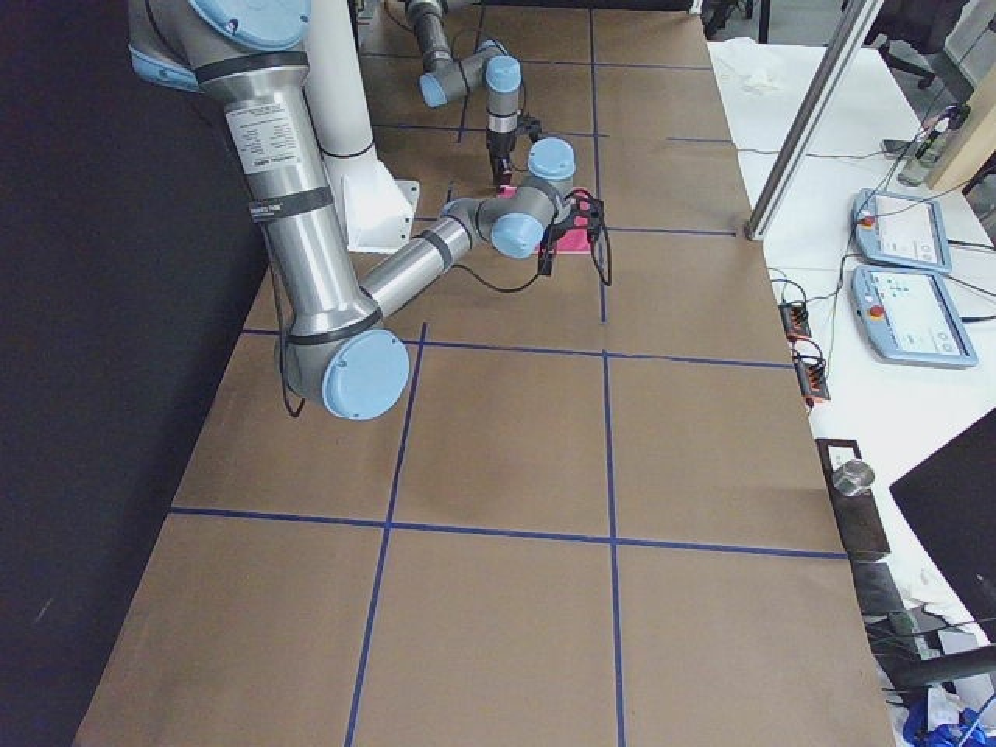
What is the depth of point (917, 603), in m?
1.04
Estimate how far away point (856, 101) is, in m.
1.99
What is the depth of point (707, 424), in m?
1.14
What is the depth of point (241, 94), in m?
0.58
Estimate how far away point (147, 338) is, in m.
1.07
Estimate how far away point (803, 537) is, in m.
1.01
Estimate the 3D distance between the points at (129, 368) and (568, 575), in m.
0.86
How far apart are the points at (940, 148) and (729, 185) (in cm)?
64.4
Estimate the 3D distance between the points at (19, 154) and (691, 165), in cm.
148.8
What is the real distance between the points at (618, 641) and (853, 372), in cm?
87.3
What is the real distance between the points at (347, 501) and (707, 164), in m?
1.32
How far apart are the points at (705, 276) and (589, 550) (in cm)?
73.1
